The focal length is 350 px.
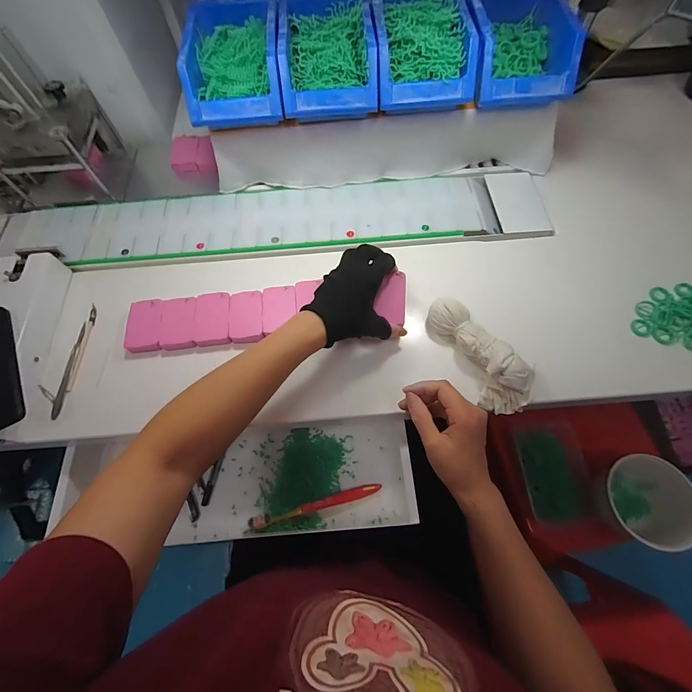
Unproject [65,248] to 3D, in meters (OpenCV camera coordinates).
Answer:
(-0.423, -0.147, 0.520)

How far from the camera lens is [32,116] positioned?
502 millimetres

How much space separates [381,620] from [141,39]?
2.859 feet

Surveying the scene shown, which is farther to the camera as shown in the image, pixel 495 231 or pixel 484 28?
pixel 495 231

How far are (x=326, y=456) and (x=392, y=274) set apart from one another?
277 mm

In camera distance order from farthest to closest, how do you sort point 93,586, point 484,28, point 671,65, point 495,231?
point 671,65 > point 495,231 > point 484,28 > point 93,586

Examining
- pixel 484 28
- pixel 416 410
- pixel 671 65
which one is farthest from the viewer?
pixel 671 65

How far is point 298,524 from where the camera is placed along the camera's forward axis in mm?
476

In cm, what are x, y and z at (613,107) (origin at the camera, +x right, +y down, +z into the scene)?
(55.0, -48.9, 70.9)

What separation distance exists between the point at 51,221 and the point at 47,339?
0.219 metres

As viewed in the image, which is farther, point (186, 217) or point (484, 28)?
point (186, 217)

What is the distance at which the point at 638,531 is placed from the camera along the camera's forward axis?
1.946 feet

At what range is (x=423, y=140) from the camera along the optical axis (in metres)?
0.534

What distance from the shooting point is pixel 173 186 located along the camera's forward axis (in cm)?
67.4

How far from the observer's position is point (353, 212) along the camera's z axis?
0.547m

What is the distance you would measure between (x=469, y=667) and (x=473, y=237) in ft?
1.637

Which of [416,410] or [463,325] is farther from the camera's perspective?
[463,325]

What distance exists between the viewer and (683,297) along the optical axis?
1.531ft

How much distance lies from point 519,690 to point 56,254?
2.330ft

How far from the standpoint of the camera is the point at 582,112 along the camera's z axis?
2.363 feet

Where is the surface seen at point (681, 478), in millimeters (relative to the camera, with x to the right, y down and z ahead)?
(527, 208, 542)

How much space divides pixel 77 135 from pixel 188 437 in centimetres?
51.7

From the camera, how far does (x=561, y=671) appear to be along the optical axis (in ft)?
0.889
